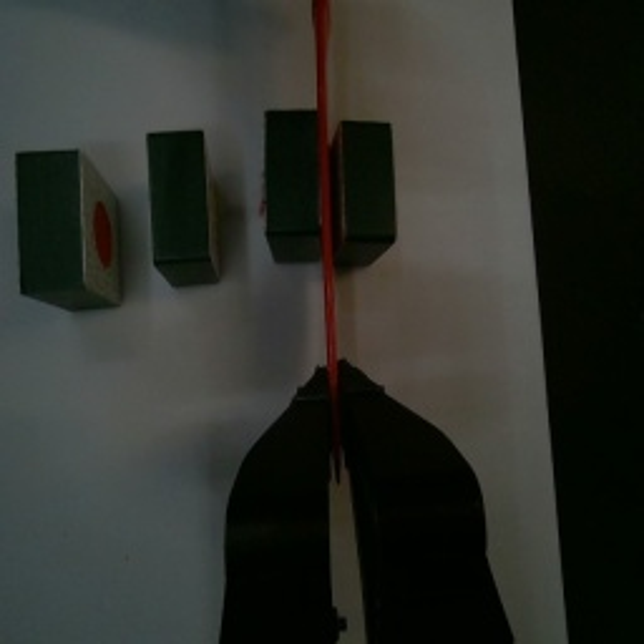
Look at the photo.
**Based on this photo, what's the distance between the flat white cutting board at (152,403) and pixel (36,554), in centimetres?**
5.5

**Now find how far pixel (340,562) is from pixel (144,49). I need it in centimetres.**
16.8

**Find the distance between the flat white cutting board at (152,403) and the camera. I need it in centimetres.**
14.4

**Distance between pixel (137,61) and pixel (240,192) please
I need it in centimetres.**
5.4

